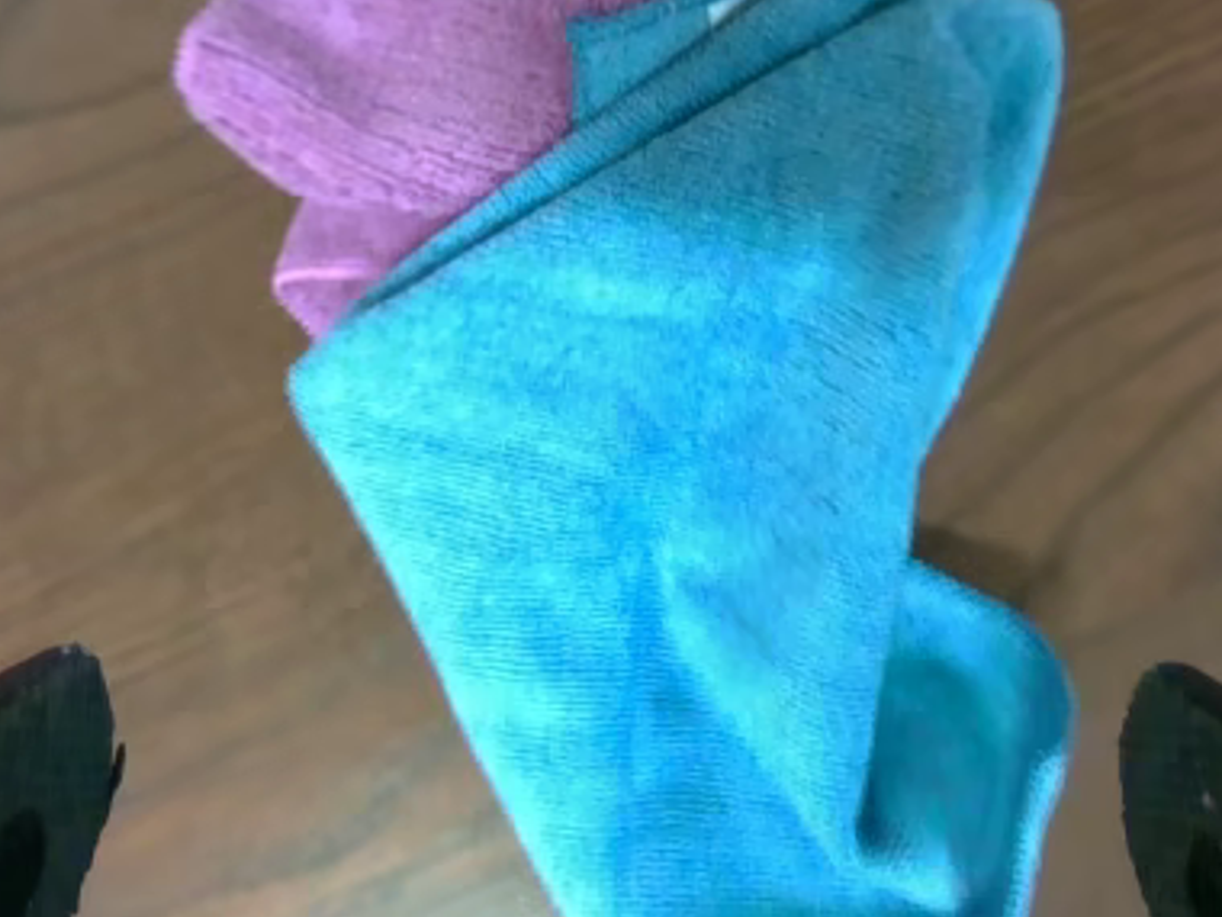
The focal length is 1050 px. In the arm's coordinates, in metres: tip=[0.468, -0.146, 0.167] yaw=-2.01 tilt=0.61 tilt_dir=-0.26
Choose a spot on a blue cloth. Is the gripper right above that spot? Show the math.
Blue cloth: at (628, 397)
Going straight down, the gripper lands at: (693, 623)
Gap right in the picture: about -0.013 m
Gap up in the picture: about 0.050 m
Picture right, in the arm's axes = (cos(yaw), sin(yaw)) = (cos(-2.01), sin(-2.01)) = (-0.425, -0.905)
Picture up, in the arm's axes = (-sin(yaw), cos(yaw)) = (0.905, -0.425)
Move = gap right * picture right + gap up * picture up = -0.013 * (-0.425, -0.905) + 0.050 * (0.905, -0.425) = (0.051, -0.009) m
Goal = tip + move = (0.468, -0.146) + (0.051, -0.009) = (0.519, -0.155) m
Length of the move = sqrt(0.051^2 + (-0.009)^2) = 0.052 m
Lined up (within 0.02 m)? 0.052 >= 0.02, so no
